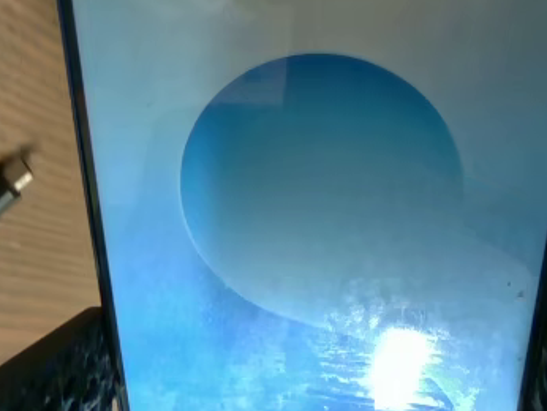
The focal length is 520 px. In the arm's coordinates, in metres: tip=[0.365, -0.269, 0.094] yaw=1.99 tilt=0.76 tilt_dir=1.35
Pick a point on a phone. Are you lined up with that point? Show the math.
Phone: at (329, 24)
Going straight down, the gripper lands at: (322, 338)
Offset right in the picture ≈ 0.016 m
Offset up in the picture ≈ 0.052 m
Picture right, in the arm's axes = (cos(yaw), sin(yaw)) = (cos(1.99), sin(1.99)) = (-0.407, 0.913)
Picture up, in the arm's axes = (-sin(yaw), cos(yaw)) = (-0.913, -0.407)
Move = offset right × picture right + offset up × picture up = 0.016 × (-0.407, 0.913) + 0.052 × (-0.913, -0.407) = (-0.054, -0.007) m
Goal = tip + move = (0.365, -0.269) + (-0.054, -0.007) = (0.311, -0.276) m
Distance to move = √((-0.054)² + (-0.007)²) = 0.054 m
Lined up (within 0.02 m)? 0.054 ≥ 0.02, so no
